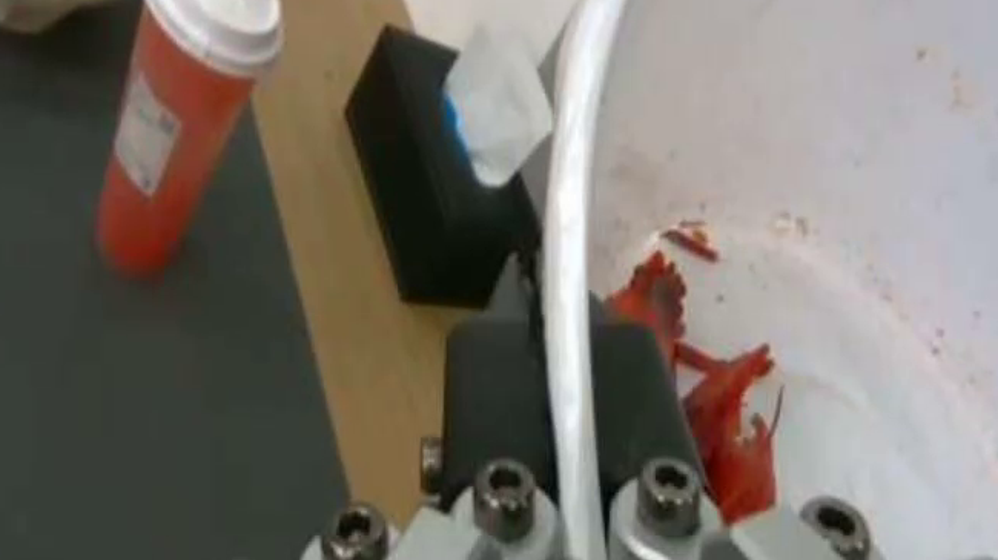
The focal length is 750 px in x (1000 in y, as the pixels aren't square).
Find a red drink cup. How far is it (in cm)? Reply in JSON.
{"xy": [208, 39], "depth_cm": 44.3}
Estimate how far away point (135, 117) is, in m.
0.48
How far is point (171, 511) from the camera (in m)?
0.49
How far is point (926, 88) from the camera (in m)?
0.19
